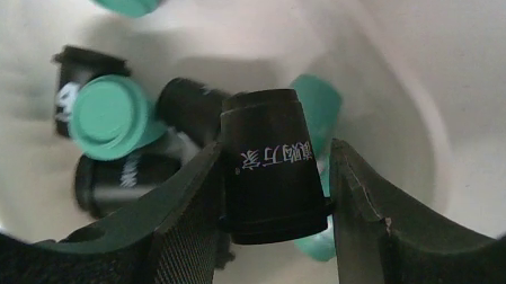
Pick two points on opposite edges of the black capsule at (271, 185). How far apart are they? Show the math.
Physical span ≈ 4.5 cm
Edges: (263, 91), (276, 242)
Span in the image = √((276 - 263)² + (242 - 91)²) = 152 px
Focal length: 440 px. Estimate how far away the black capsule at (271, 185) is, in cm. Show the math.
Depth = focal length · physical span / span in the image = 440 · 4.5 / 152 = 13.0 cm
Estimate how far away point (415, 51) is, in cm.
21.3
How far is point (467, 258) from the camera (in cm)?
4.2
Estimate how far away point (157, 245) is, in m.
0.067
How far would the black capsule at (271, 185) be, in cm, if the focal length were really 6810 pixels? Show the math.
Depth = focal length · physical span / span in the image = 6810 · 4.5 / 152 = 201.6 cm
